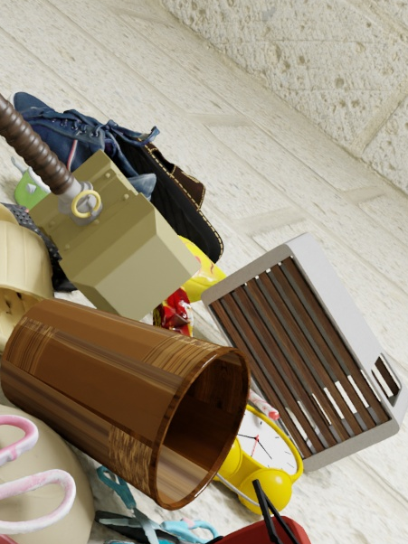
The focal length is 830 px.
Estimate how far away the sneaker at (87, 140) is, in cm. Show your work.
Edge pixels: (13, 96), (157, 135)
True size parallel to the image plane ~ 21.0 cm
Size in pixels = sqrt((157 - 13)**2 + (135 - 96)**2) = 149 px
Depth = focal length * true size / size in pixels = 830 * 21.0 / 149 = 117.0 cm
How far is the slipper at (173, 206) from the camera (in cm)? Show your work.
Edge pixels: (120, 137), (219, 260)
True size parallel to the image plane ~ 23.1 cm
Size in pixels = sqrt((219 - 120)**2 + (260 - 137)**2) = 158 px
Depth = focal length * true size / size in pixels = 830 * 23.1 / 158 = 121.3 cm
